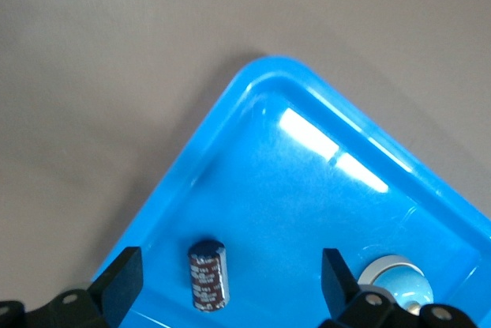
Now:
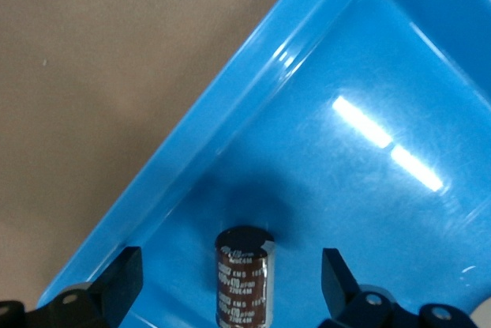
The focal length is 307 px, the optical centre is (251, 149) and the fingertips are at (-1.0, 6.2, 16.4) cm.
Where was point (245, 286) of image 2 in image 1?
[208, 277]
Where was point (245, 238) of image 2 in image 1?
[205, 247]
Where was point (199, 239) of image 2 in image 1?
[178, 253]
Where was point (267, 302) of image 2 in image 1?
[223, 286]
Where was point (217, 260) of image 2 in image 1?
[189, 263]
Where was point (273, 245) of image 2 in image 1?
[223, 249]
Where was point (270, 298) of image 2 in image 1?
[226, 283]
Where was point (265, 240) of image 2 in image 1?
[218, 247]
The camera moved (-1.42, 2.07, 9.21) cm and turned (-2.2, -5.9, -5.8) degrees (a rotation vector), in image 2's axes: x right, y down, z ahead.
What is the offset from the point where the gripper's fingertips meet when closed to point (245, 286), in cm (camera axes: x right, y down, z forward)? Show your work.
In image 1: (208, 277)
Lens distortion: small
With the camera's turn undone = (208, 277) rotated by (2.2, 5.9, 5.8) degrees = (228, 259)
Shift in y = 259 − 286 = -27 px
Pixels from centre = 259 − 149 = 110 px
Depth = (focal length × move down − pixels from centre × move ahead) ÷ shift = (307 × 2.07 − 110 × 9.21) ÷ (-27) = (635.49 − 1013.1) ÷ (-27) = -377.61 ÷ (-27) = 14.0 cm
Right of the camera = (x − centre x) × depth ÷ focal length = (245 − 251) × 14.0 ÷ 307 = -0.3 cm
Down from the camera = (y − centre y) × depth ÷ focal length = (286 − 149) × 14.0 ÷ 307 = 6.2 cm
Offset = (right, down, depth) − fingertips = (-0.3, 6.2, 14.0) − (-1.0, 6.2, 16.4) = (0.7, 0.0, -2.4) cm
If I closed now, would that point be between the fingertips? maybe
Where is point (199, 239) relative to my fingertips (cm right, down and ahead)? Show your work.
In image 1: (178, 253)
Lens distortion: small
With the camera's turn undone = (178, 253) rotated by (2.2, 5.9, 5.8) degrees = (202, 232)
Shift in y = 232 − 239 = -7 px, too small to triangulate
Depth ≈ 16.5 cm
Right of the camera = (x − centre x) × depth ÷ focal length = (199 − 251) × 16.5 ÷ 307 = -2.8 cm
Down from the camera = (y − centre y) × depth ÷ focal length = (239 − 149) × 16.5 ÷ 307 = 4.8 cm
Offset = (right, down, depth) − fingertips = (-2.8, 4.8, 16.5) − (-1.0, 6.2, 16.4) = (-1.8, -1.4, 0.1) cm
If I closed now, would that point be between the fingertips? maybe
